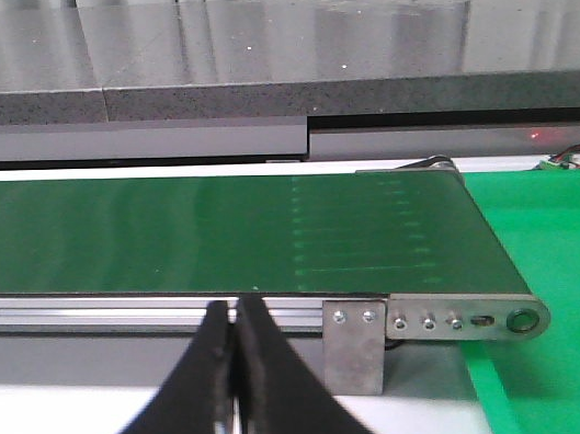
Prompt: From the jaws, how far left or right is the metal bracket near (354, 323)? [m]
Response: Right 0.064 meters.

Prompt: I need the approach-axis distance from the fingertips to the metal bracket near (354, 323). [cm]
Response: 15.6 centimeters.

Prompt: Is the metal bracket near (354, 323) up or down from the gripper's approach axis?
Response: Down.

